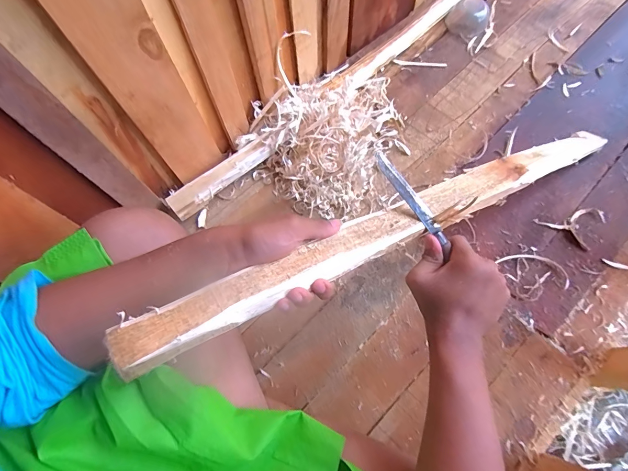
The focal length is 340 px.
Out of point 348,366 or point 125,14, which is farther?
point 348,366

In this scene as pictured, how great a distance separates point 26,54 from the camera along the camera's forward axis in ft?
1.160

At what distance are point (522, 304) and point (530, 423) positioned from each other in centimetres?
17.1

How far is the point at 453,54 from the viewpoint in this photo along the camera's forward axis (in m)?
0.747

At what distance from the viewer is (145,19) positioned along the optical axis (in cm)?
39.0

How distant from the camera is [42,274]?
13.39 inches

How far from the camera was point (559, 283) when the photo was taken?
555mm

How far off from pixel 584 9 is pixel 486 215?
1.986 feet

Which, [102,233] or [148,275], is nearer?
[148,275]

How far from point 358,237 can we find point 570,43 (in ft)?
2.540

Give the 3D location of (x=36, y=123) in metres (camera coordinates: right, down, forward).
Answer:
(-0.315, -0.127, 0.385)

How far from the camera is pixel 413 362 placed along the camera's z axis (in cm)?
53.0

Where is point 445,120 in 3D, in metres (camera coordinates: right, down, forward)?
(0.265, -0.233, 0.686)

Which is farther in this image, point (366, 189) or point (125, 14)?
point (366, 189)

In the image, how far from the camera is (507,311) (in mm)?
549

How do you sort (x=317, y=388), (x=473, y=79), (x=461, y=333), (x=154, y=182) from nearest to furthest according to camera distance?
(x=461, y=333) → (x=317, y=388) → (x=154, y=182) → (x=473, y=79)

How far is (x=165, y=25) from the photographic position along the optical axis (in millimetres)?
428

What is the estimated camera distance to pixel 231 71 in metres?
0.552

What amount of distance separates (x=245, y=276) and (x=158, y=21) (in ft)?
1.121

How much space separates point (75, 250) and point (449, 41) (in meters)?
0.822

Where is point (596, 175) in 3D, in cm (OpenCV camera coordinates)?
(51.2, -10.9, 61.4)

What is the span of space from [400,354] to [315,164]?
352 mm

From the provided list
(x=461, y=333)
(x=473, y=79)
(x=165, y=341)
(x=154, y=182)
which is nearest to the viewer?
(x=165, y=341)
